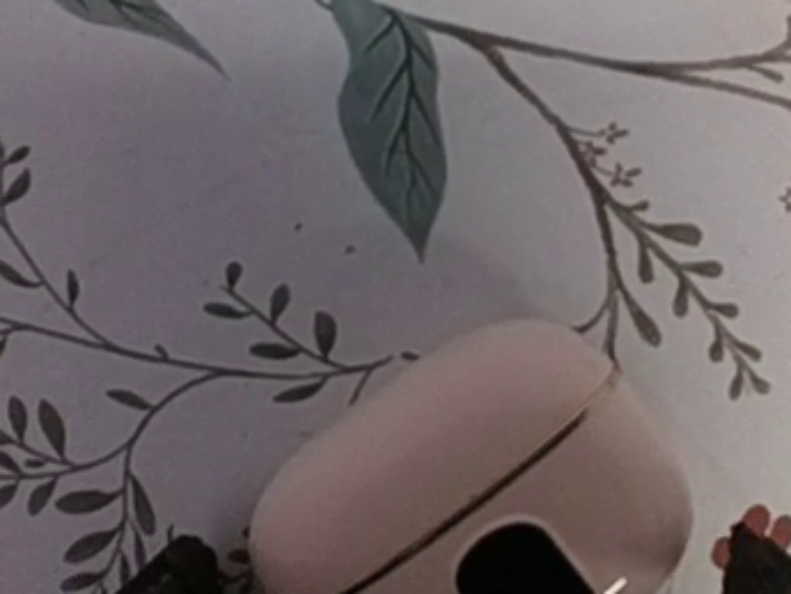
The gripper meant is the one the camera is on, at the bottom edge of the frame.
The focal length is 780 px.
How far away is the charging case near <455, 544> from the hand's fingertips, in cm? 1.8 cm
